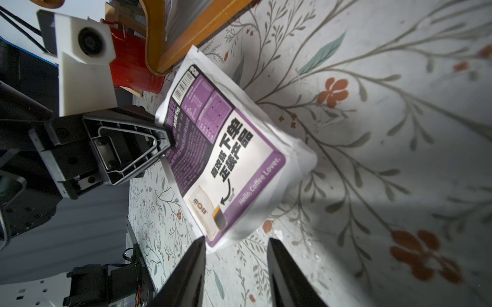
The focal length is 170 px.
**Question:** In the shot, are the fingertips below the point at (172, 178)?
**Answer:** Yes.

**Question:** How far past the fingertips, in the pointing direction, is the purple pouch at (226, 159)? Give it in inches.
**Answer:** 0.9

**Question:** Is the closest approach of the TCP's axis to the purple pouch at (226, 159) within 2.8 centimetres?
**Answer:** No.

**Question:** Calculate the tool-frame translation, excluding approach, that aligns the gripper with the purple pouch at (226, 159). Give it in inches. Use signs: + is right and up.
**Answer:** [-0.3, 1.6]

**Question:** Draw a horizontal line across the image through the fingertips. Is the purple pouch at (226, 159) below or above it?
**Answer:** Above.

